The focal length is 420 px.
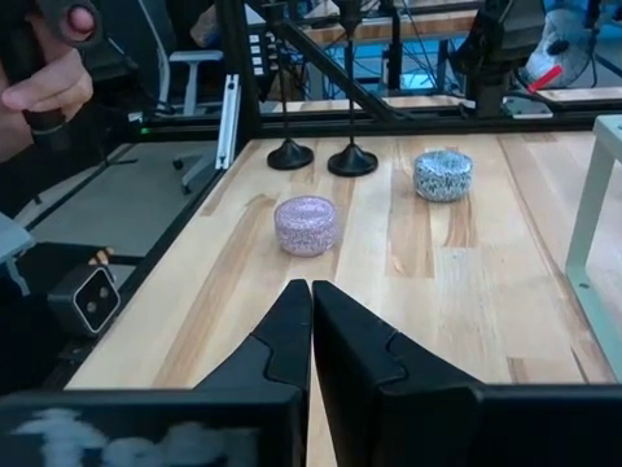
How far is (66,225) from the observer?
220.2cm

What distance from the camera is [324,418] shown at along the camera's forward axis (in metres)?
0.277

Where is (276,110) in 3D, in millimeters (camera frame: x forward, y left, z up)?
(761, 64, 222)

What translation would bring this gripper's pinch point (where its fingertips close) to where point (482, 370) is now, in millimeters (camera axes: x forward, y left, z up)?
(190, -116, -76)

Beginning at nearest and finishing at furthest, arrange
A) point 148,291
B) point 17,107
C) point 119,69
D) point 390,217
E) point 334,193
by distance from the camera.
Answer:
1. point 17,107
2. point 148,291
3. point 390,217
4. point 334,193
5. point 119,69

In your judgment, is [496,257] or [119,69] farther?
[119,69]

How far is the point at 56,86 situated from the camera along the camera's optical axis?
0.280 meters

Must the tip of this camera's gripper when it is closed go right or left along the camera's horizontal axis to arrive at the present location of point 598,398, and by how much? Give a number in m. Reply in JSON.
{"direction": "right", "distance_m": 0.021}

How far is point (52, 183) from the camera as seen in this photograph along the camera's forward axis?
259.7 cm

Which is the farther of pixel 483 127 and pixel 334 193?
pixel 483 127

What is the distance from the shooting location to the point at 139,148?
121.00 inches

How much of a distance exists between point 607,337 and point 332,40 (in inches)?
61.79

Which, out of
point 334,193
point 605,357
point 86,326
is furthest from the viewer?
point 334,193

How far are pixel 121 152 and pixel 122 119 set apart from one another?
8.429 ft

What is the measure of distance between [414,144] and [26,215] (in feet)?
8.113

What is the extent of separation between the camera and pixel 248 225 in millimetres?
479

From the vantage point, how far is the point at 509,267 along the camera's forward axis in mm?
385

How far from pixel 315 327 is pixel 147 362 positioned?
278 mm

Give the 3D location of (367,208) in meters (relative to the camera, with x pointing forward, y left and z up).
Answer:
(0.488, -0.063, 0.029)

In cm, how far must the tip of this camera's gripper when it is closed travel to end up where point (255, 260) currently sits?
31.9

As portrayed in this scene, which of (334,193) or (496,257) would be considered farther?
(334,193)

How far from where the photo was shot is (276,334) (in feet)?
0.243

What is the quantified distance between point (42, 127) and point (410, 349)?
1.061 ft

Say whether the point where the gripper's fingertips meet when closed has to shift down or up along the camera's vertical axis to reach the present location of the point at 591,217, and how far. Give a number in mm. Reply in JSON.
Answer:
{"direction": "up", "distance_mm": 31}

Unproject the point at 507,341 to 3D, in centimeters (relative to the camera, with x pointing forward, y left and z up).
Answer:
(31.8, -14.2, -7.9)

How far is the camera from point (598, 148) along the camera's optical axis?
31.1 cm

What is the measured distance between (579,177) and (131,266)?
1.749 meters
